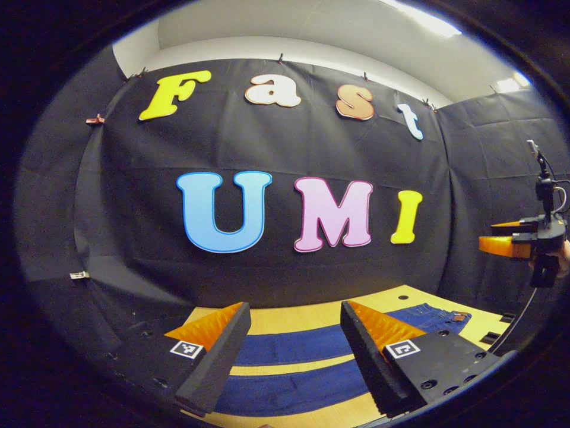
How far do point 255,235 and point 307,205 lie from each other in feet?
0.697

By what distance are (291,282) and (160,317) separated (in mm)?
644

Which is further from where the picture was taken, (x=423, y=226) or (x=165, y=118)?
(x=423, y=226)

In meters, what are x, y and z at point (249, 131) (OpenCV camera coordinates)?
(-0.129, -0.335, 0.612)

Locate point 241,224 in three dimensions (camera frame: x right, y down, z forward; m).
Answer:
(-0.147, 0.039, 0.624)

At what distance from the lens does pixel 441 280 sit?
787mm

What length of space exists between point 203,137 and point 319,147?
16.77 inches

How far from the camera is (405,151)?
730 mm

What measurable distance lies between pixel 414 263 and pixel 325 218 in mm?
590

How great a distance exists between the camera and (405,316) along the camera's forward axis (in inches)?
20.25

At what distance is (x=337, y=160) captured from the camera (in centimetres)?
66.8

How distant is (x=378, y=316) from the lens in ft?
0.336

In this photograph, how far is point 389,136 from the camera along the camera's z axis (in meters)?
0.713

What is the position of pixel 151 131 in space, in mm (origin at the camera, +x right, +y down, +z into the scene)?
(-535, -369, 544)

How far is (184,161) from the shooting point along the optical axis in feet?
1.896

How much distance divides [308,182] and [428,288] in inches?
37.82

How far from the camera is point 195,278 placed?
2.063ft

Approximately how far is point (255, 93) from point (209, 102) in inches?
7.27

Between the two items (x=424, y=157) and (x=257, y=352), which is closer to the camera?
(x=257, y=352)

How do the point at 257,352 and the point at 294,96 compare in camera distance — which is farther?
the point at 294,96

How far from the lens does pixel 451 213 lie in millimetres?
780
